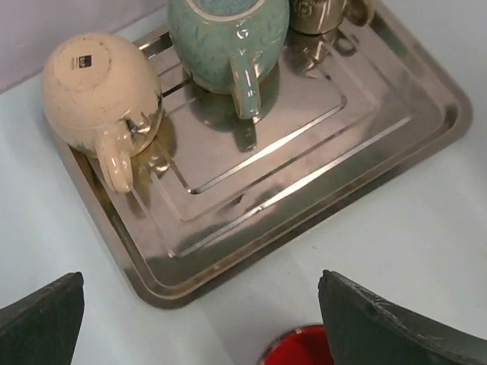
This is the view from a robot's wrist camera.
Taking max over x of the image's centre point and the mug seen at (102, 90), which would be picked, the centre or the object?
the centre

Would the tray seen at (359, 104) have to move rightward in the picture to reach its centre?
no

